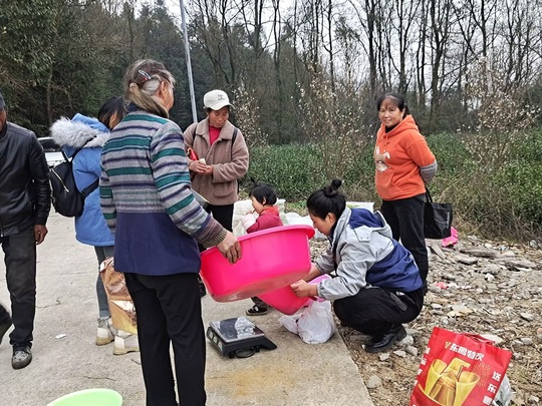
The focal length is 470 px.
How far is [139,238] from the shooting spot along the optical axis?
194 cm

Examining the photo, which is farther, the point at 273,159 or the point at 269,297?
the point at 273,159

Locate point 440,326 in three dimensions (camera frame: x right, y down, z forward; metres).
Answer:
(1.21, 0.89, 3.39)

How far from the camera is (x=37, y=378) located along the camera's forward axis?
2861mm

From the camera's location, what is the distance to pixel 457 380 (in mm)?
2144

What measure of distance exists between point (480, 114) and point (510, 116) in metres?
0.43

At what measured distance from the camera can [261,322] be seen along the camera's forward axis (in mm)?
3513

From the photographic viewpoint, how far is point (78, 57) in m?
17.3

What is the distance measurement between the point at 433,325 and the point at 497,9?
2760 cm

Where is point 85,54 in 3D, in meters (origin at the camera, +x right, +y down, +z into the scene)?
(-6.90, -5.53, 17.47)

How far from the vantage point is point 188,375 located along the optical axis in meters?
2.04

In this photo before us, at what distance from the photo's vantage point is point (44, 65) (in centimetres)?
1316

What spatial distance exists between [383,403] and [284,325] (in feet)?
3.20

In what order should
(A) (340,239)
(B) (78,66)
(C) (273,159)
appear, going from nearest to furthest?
(A) (340,239) < (C) (273,159) < (B) (78,66)

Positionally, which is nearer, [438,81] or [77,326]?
[77,326]

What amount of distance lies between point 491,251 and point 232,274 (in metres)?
4.21

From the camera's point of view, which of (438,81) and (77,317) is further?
(438,81)

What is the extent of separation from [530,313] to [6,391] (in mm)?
3611

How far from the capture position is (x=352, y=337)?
10.6ft

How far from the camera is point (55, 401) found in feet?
7.79

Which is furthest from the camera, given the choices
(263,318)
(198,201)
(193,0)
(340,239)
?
(193,0)

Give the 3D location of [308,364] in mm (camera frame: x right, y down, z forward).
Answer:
(226, 972, 2834)

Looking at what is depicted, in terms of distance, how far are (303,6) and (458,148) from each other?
17.9 metres
